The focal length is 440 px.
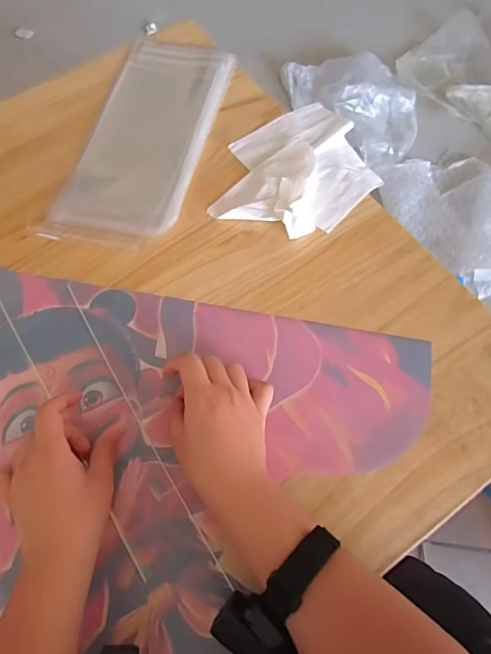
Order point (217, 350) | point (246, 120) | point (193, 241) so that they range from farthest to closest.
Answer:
point (246, 120) → point (193, 241) → point (217, 350)

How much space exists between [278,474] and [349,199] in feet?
1.13

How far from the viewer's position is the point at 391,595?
1.005 ft

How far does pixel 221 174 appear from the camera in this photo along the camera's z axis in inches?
22.27

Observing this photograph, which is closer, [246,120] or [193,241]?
[193,241]

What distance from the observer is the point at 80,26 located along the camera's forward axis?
1.43 m

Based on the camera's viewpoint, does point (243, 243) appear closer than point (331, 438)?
No

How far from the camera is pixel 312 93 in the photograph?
1234 mm

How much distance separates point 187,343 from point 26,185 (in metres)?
0.31

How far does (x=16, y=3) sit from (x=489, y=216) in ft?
5.42

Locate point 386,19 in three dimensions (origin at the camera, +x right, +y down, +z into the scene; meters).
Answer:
(0.468, -1.025, 1.449)

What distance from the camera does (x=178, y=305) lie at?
0.50 m

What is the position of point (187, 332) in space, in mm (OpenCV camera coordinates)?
(-64, 6, 485)

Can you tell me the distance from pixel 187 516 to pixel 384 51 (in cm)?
159.5

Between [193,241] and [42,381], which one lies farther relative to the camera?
[193,241]

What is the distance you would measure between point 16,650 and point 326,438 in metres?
0.30

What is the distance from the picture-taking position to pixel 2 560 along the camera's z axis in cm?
39.8

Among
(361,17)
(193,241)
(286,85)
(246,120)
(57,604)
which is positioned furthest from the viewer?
(361,17)

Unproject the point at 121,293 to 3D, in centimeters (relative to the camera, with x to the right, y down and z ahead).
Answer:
(-14.4, -3.9, 50.6)

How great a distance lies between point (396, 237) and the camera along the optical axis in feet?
1.72

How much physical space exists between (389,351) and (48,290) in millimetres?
394

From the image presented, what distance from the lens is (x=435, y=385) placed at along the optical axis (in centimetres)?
45.7

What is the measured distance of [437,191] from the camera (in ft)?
3.71
